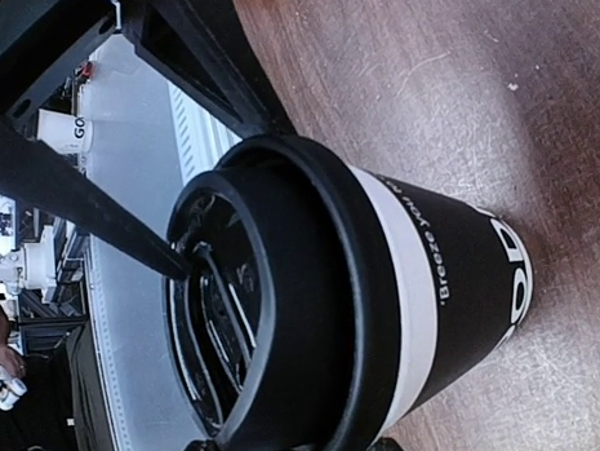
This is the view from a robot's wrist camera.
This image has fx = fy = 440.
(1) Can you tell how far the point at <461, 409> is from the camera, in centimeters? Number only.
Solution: 18.0
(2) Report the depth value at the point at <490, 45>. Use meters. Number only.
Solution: 0.172
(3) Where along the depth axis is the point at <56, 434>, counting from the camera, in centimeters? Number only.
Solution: 78.8
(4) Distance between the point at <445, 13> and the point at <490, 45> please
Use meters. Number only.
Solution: 0.032
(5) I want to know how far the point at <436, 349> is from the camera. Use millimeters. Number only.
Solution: 91
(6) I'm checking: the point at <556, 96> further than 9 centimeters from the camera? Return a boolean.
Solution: true
